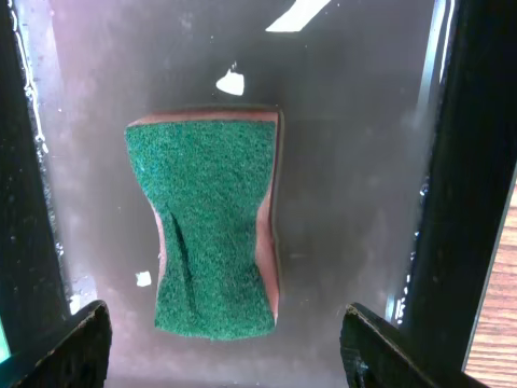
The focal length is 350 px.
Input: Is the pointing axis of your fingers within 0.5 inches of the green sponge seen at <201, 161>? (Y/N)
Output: N.
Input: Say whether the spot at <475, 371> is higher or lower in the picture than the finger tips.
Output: In the picture, the spot at <475, 371> appears lower than the finger tips.
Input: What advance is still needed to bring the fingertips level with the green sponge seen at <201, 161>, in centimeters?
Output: 4.2 centimeters from the fingertips.
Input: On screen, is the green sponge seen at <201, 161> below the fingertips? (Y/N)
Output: N.
